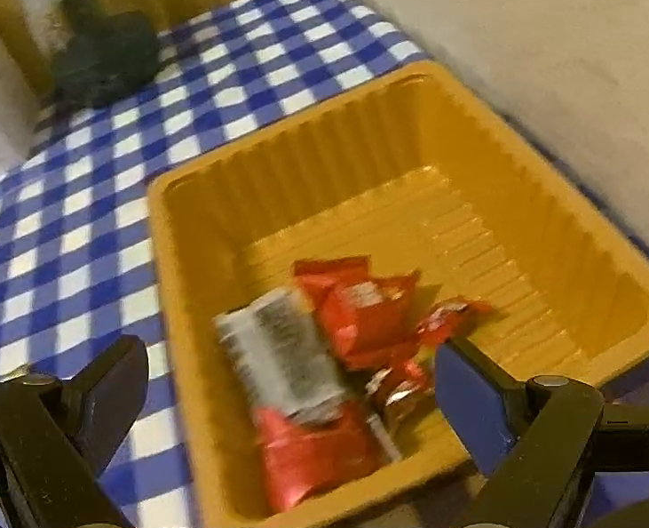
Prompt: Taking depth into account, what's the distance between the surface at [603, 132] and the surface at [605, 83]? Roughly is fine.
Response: Close to 3 centimeters.

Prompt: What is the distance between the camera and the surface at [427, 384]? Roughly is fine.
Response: Approximately 32 centimeters.

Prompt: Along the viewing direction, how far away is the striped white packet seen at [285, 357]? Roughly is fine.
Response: Roughly 32 centimeters.

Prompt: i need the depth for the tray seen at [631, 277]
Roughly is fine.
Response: I'd say 27 centimeters.

